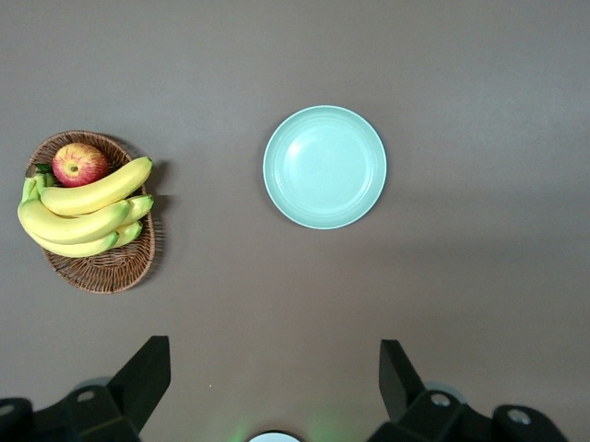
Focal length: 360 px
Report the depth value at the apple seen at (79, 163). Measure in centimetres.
54.2
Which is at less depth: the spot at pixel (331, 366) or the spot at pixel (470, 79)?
spot at pixel (470, 79)
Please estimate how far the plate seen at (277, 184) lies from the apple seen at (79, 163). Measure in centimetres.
30.6
